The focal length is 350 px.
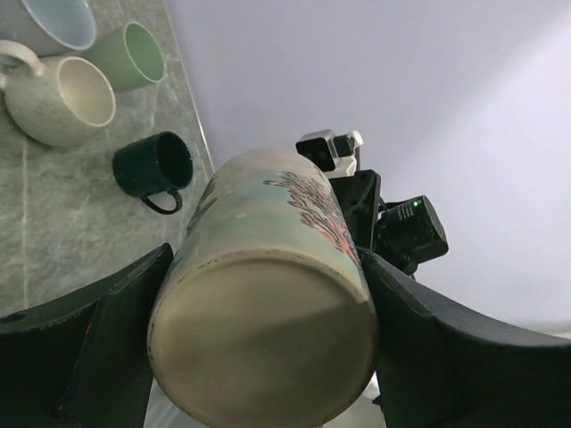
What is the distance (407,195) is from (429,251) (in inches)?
15.76

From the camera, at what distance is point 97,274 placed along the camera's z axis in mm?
461

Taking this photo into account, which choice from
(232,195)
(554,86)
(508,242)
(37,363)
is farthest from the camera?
(508,242)

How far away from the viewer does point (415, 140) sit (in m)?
0.72

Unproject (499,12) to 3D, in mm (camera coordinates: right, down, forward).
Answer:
(387, -367, 622)

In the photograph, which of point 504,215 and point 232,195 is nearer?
point 232,195

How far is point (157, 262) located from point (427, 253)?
340 millimetres

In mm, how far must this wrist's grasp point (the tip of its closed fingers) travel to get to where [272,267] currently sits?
56

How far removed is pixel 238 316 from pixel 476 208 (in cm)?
77.0

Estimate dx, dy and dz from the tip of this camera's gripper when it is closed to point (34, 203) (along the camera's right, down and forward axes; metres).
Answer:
(-0.282, -0.032, 0.248)

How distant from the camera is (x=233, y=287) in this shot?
95mm

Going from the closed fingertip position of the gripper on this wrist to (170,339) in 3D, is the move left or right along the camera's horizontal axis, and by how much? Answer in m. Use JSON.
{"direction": "left", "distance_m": 0.026}

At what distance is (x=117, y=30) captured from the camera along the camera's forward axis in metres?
0.44

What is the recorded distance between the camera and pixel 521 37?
0.63 m

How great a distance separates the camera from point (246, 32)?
0.75 metres

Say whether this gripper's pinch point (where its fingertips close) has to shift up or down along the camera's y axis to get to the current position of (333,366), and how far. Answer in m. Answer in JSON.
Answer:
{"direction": "down", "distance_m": 0.028}

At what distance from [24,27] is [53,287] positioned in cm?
27.9

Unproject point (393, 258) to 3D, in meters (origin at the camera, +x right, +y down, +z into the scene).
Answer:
(0.125, 0.048, 0.402)

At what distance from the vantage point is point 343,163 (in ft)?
1.28

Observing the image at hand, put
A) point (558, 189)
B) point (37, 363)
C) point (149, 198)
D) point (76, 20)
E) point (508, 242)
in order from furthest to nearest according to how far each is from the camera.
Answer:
point (508, 242), point (558, 189), point (149, 198), point (76, 20), point (37, 363)

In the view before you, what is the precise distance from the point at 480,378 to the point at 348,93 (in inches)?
28.81

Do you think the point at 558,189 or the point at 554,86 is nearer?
the point at 554,86

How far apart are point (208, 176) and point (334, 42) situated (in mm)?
384

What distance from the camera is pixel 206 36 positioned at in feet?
2.53

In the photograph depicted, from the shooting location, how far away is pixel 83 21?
39.3 centimetres

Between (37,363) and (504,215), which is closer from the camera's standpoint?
(37,363)

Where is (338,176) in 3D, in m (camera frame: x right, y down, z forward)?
(0.060, -0.043, 0.385)
